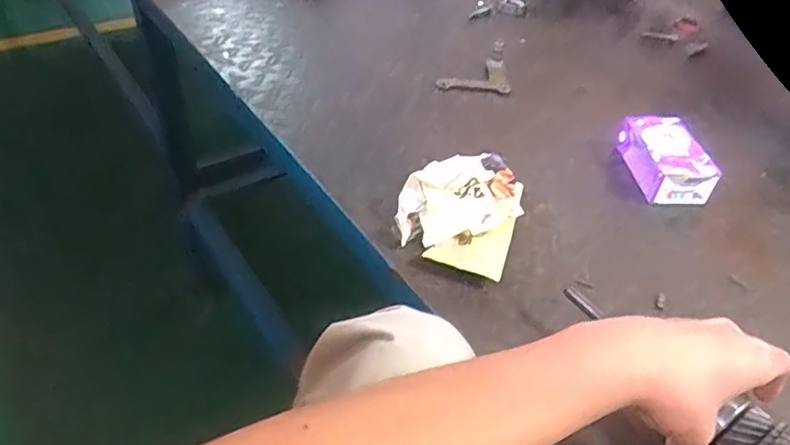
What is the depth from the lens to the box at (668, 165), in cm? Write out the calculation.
Edge pixels: (623, 161), (714, 161)
Actual span across the line of sight ~ 10.0 cm
Span in pixels = 714 - 623 = 91 px
Focal length ~ 590 px
Distance from the camera = focal length * actual span / span in pixels = 590 * 10.0 / 91 = 64.8 cm
